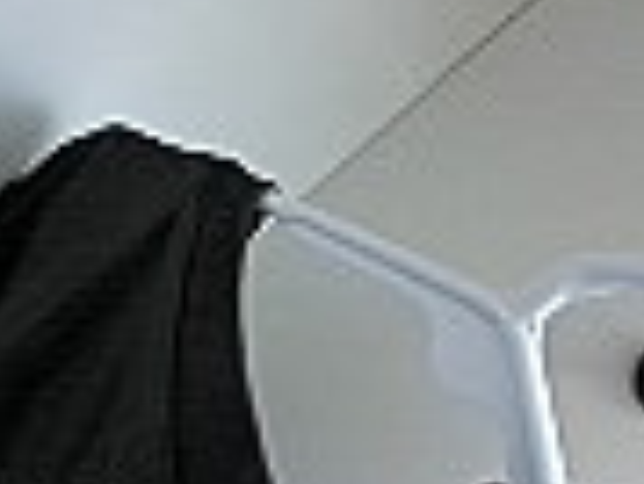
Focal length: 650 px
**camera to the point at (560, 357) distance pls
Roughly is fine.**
It's about 307 mm away.

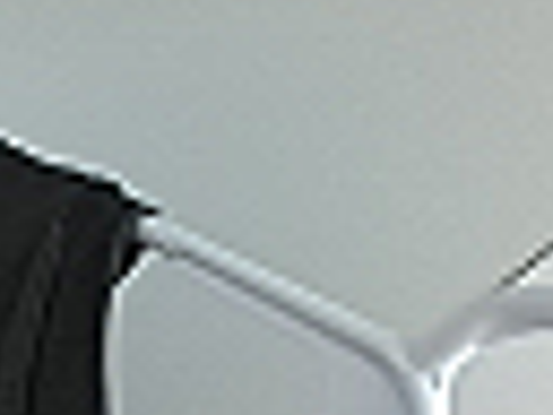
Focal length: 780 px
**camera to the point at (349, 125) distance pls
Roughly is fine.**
It's about 419 mm away.

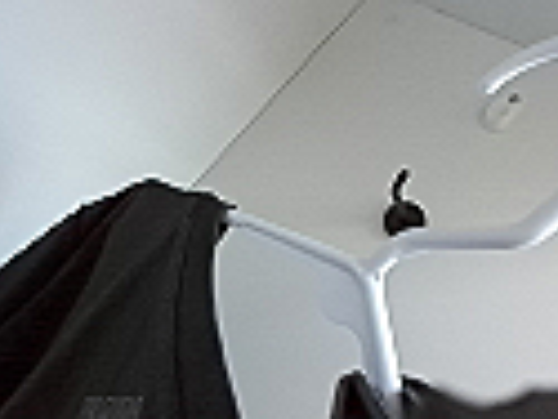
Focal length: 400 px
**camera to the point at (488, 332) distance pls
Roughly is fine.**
It's about 334 mm away.

